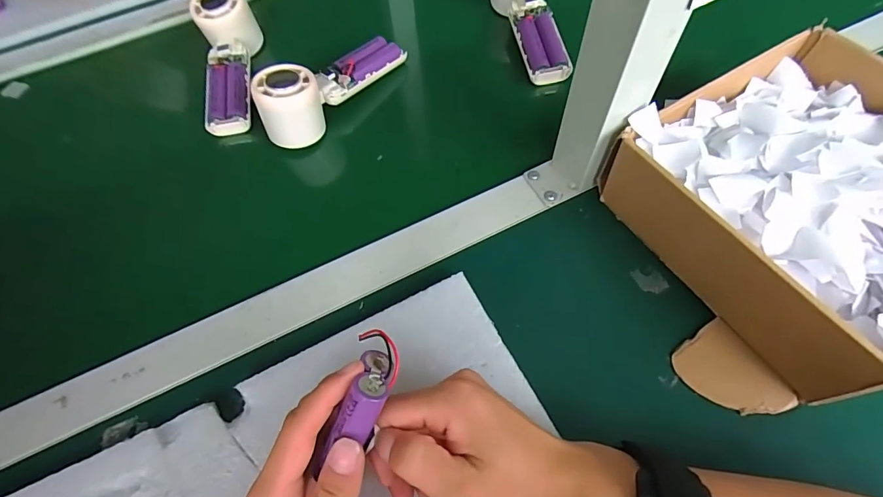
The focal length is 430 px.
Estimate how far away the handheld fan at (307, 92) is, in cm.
41.4
